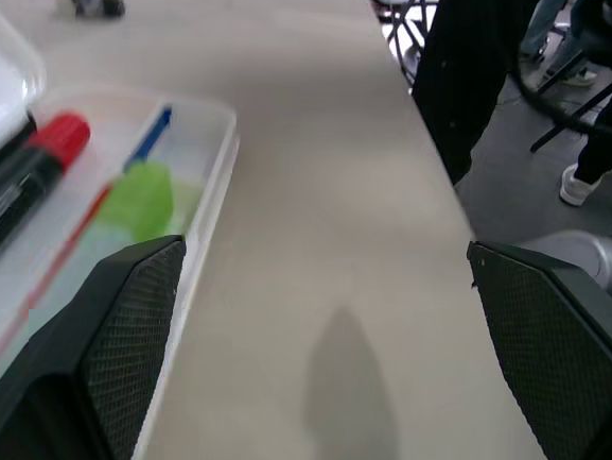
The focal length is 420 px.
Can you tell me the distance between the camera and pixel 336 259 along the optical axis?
0.557 ft

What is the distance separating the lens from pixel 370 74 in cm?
30.1

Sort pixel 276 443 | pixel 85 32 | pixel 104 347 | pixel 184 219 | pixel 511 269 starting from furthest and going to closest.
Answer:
pixel 85 32 > pixel 184 219 > pixel 276 443 > pixel 511 269 > pixel 104 347

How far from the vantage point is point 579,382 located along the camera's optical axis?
0.214 feet

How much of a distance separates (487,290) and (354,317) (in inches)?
2.45

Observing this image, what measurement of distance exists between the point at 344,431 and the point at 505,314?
0.203 ft

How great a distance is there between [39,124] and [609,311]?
0.755 ft

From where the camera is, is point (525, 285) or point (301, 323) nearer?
point (525, 285)

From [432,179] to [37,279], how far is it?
18.1cm

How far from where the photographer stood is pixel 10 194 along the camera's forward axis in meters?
0.149

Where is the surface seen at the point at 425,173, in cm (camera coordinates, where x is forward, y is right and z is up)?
(22.3, 6.3, 3.0)

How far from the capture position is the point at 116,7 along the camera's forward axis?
32.0cm

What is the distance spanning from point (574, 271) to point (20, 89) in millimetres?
215

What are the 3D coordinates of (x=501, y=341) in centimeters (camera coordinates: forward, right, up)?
(8.9, 4.1, -2.4)

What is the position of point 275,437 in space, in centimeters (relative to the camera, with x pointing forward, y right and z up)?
(11.9, -0.9, -5.9)

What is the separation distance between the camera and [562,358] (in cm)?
6.9

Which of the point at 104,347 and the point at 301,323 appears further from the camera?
the point at 301,323

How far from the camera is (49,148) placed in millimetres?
169

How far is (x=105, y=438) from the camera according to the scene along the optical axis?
0.062 metres

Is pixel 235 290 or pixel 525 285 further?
pixel 235 290

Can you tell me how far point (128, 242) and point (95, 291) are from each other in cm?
7.7

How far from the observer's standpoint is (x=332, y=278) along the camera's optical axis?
163mm

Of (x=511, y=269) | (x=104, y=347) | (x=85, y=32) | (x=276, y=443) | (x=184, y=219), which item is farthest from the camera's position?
(x=85, y=32)
